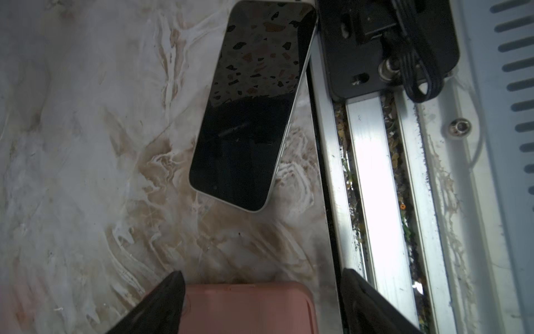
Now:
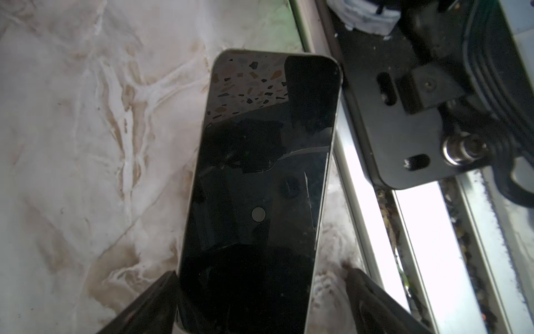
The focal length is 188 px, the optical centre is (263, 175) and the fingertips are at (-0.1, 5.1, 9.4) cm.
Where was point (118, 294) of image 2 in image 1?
[156, 171]
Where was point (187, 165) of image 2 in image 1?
[207, 85]
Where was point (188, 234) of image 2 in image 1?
[203, 125]
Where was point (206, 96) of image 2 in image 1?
[223, 37]
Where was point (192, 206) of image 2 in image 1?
[206, 110]
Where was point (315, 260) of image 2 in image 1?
[283, 148]
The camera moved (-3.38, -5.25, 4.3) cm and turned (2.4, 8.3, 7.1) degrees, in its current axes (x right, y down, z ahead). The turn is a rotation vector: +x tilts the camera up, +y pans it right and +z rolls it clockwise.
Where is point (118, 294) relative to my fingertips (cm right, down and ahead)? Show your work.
Match in image 1: (156, 171)
Lens distortion: small, but non-square pixels can throw off triangulation
Estimated depth: about 11.9 cm
Right of the camera: about -9.2 cm
Down from the camera: about 7.0 cm
From the fingertips = (right, down, depth) - fingertips = (-9.2, 7.0, 11.9) - (-0.1, 5.1, 9.4) = (-9.1, 1.9, 2.5) cm
Would closing now pinch that exact spot? no
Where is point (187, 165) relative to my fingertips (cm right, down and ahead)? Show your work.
Match in image 1: (207, 85)
Lens distortion: small, but non-square pixels can throw off triangulation
Estimated depth: about 11.4 cm
Right of the camera = (x - centre x) * depth / focal length = (187 - 263) * 11.4 / 188 = -4.6 cm
Down from the camera = (y - centre y) * depth / focal length = (165 - 175) * 11.4 / 188 = -0.6 cm
From the fingertips = (right, down, depth) - fingertips = (-4.6, -0.6, 11.4) - (-0.1, 5.1, 9.4) = (-4.5, -5.7, 2.0) cm
Would closing now pinch that exact spot? no
